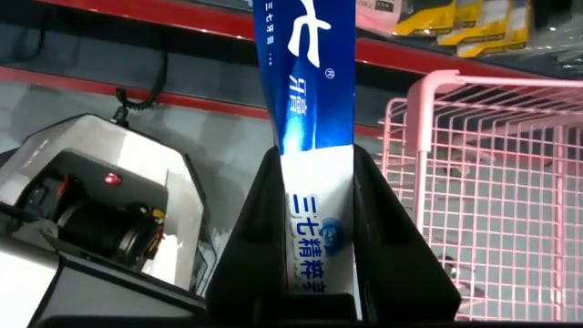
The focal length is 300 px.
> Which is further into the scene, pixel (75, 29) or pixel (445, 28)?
pixel (75, 29)
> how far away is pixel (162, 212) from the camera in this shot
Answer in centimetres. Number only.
74.4
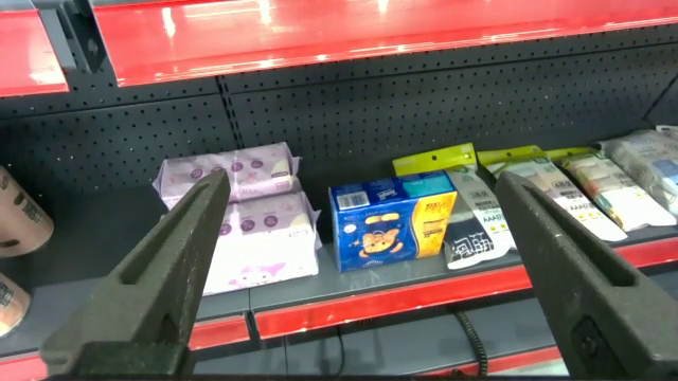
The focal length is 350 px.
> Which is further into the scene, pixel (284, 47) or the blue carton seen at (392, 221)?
blue carton seen at (392, 221)
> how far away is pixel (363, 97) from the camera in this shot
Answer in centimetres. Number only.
64.4
